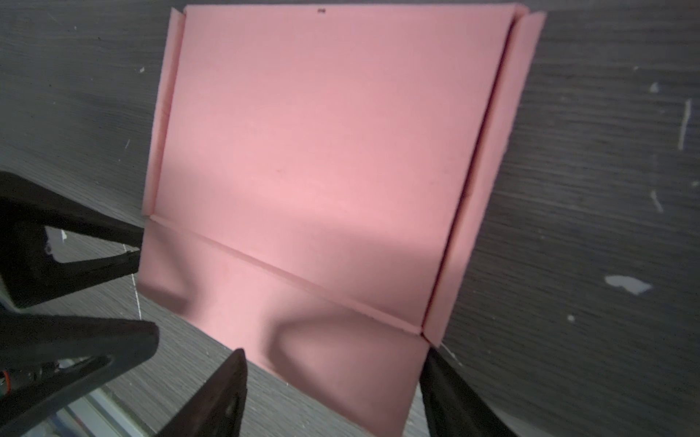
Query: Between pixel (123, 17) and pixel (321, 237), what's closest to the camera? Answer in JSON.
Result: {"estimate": "pixel (321, 237)"}
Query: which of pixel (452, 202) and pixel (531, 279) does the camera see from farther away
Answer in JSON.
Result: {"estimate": "pixel (531, 279)"}
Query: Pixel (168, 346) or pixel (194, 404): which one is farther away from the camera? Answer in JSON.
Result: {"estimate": "pixel (168, 346)"}
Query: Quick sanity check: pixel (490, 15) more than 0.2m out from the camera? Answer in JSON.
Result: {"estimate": false}
